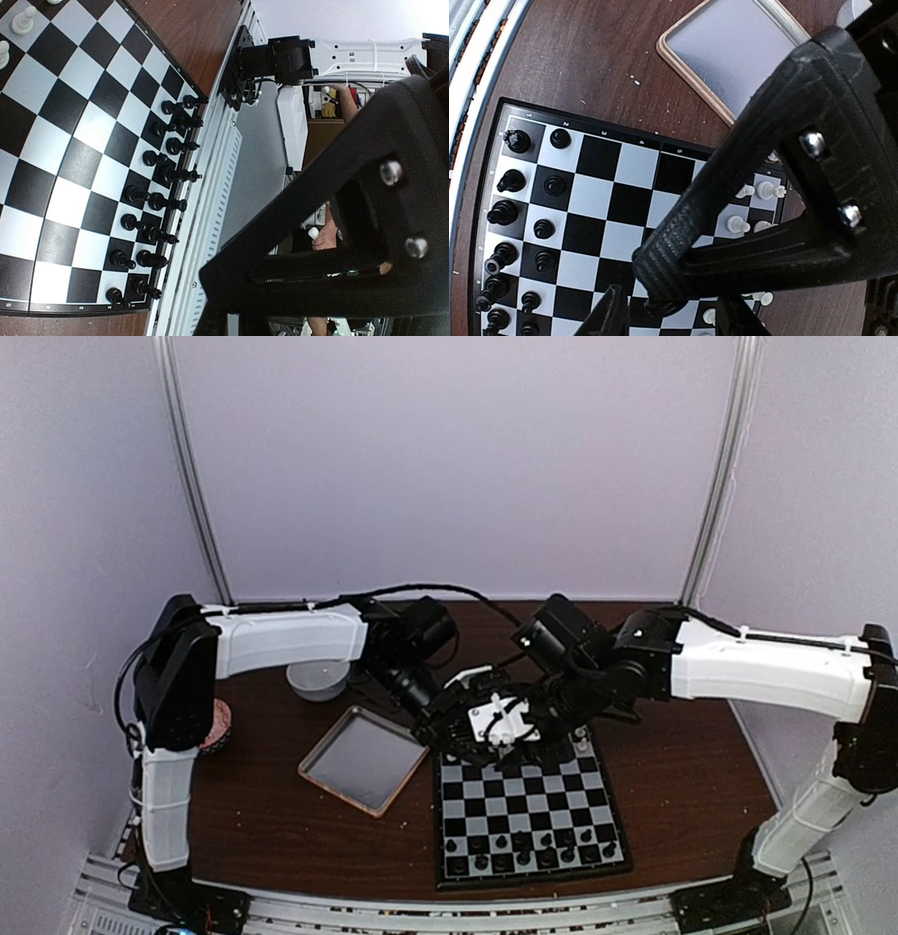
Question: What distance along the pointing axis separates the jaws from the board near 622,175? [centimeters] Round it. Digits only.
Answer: 13

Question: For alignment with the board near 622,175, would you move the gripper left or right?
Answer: left

